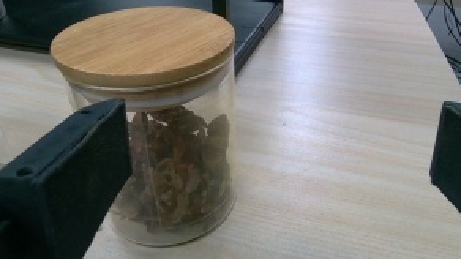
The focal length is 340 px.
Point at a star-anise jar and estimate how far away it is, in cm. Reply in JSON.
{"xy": [146, 56], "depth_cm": 11.4}
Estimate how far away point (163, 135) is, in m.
0.12
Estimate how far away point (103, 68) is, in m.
0.11
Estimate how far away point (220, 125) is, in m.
0.13
